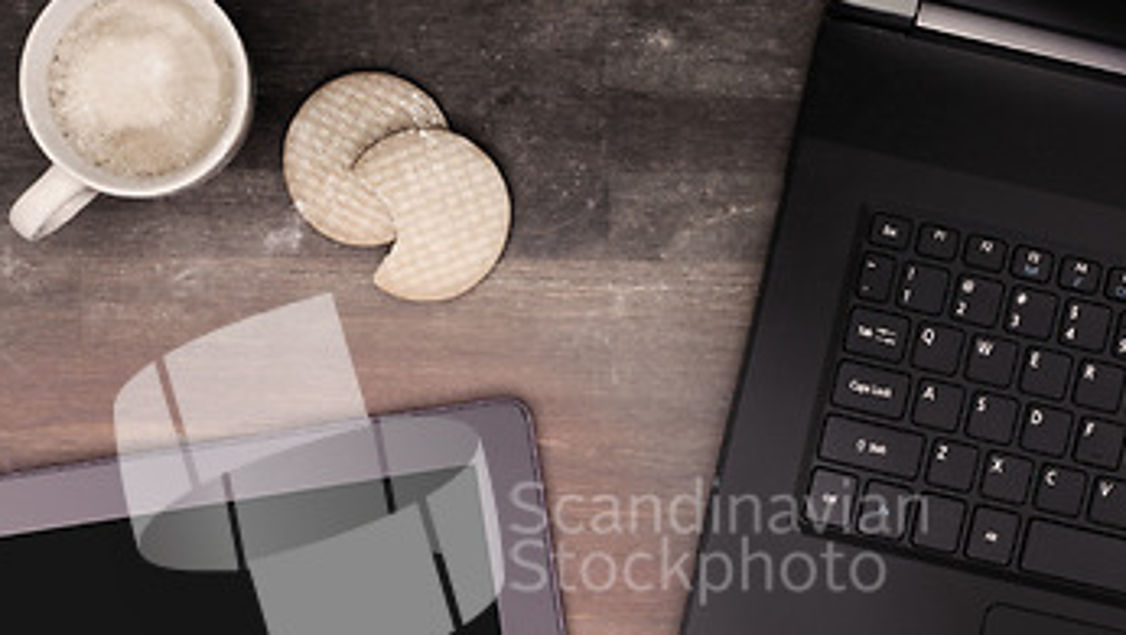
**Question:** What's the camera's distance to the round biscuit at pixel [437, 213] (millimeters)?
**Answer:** Around 783 millimeters.

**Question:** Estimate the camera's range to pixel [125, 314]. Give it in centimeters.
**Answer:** Around 80.3 centimeters.

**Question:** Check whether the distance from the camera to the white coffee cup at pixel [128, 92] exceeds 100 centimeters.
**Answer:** No.

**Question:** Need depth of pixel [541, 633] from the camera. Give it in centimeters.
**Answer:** Around 78.6 centimeters.

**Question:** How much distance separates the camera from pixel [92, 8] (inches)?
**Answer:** Around 30.4 inches.

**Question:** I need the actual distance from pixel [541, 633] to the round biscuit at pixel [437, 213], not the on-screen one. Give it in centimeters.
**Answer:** Around 15.1 centimeters.

